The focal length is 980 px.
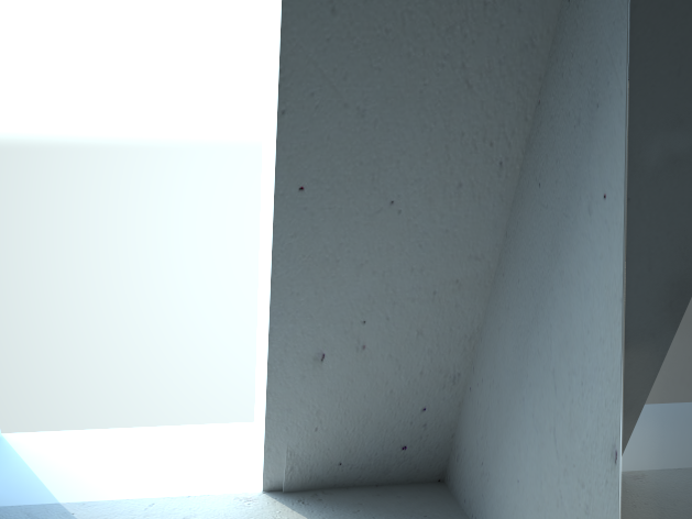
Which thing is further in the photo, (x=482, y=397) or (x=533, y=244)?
(x=482, y=397)

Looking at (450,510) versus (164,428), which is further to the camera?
(164,428)

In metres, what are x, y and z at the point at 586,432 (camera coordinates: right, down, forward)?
(0.36, 0.26, 1.46)

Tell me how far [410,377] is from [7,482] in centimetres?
102

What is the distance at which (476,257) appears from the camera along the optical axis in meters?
1.88

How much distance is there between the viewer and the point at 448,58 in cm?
156

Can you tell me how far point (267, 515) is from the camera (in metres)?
2.18

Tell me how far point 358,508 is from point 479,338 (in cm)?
50

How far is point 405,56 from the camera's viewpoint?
1551 mm

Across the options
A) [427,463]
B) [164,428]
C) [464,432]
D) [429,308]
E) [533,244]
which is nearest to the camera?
[533,244]

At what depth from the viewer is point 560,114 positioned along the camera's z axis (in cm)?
153

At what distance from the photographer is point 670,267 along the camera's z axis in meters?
1.18

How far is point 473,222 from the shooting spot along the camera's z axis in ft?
5.96

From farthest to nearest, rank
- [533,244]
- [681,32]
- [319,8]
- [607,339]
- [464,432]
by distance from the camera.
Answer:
[464,432] > [533,244] > [319,8] > [607,339] > [681,32]

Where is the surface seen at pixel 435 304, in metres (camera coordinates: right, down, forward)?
(0.18, 0.09, 1.95)

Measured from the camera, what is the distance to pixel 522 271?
1.75 meters

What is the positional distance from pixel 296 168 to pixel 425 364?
61 cm

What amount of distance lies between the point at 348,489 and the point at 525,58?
1.19 meters

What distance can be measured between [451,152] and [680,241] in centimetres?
61

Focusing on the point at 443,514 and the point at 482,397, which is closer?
the point at 482,397

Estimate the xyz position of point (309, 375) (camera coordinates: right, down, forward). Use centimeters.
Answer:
(-8, 24, 206)

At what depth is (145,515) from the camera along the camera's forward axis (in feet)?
7.17

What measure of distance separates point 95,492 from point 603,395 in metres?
1.37
